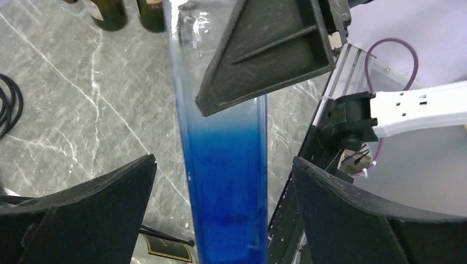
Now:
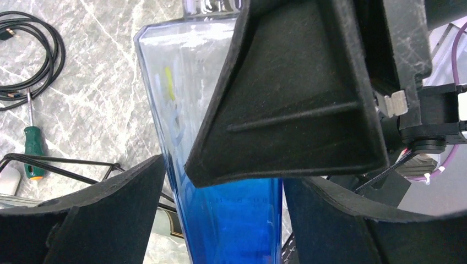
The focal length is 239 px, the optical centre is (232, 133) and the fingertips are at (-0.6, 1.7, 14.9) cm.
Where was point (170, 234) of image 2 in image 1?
[148, 253]
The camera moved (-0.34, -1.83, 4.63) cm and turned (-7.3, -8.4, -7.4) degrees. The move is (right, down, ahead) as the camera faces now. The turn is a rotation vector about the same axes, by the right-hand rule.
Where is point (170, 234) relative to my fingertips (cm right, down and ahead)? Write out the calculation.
Match in image 1: (148, 253)
Lens distortion: small
With the camera's turn undone = (148, 253) rotated by (7.3, 8.4, 7.4) degrees = (177, 205)
Disparity in y = 205 - 234 = -29 px
Pixels from centre = 205 - 133 = 72 px
Depth = (focal length * move down - pixels from centre * move ahead) / disparity = (239 * (-1.83) - 72 * 4.63) / (-29) = (-437.37 - 333.36) / (-29) = -770.73 / (-29) = 26.6 cm
Right of the camera ~ -7.0 cm
Down from the camera ~ 11.4 cm
From the fingertips = (right, down, depth) - fingertips = (-7.0, 11.4, 26.6) - (-0.6, 1.7, 14.9) = (-6.4, 9.7, 11.7) cm
Between the fingers? no
